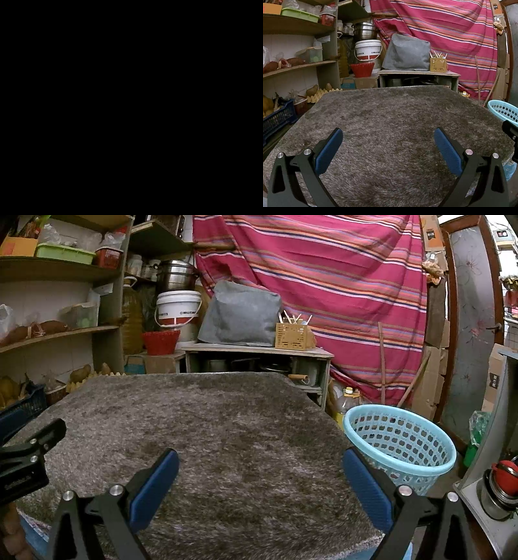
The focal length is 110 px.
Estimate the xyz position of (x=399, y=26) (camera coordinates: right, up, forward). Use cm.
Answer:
(10.6, 89.0, 107.7)

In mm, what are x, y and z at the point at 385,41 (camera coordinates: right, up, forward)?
(-58, 758, 1231)

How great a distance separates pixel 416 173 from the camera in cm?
15.6

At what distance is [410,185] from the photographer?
0.14 metres

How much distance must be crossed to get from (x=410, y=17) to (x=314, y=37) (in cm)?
107.8

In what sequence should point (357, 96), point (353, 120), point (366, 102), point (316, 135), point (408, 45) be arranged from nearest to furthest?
point (316, 135) < point (353, 120) < point (366, 102) < point (357, 96) < point (408, 45)

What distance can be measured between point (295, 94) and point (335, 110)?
16.71 inches

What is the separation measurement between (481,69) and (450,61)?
1.876 ft

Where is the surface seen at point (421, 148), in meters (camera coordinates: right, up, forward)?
(0.064, -0.093, 0.212)

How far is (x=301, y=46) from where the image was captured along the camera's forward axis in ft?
1.97

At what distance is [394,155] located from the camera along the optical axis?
200mm

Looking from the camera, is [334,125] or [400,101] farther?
[400,101]

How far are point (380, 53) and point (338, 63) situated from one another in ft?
1.61

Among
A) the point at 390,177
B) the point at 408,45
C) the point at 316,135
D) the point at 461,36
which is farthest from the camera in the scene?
the point at 461,36

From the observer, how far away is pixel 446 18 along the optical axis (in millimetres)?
943

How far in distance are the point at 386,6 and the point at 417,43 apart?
0.72 metres

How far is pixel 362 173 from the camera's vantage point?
0.16 meters

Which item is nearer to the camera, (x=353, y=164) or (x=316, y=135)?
(x=353, y=164)

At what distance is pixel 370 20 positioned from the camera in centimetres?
112.5

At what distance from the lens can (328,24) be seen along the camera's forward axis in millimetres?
621

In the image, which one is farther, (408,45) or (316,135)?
(408,45)

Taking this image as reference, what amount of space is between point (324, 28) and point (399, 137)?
0.94 meters

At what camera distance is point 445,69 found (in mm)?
897
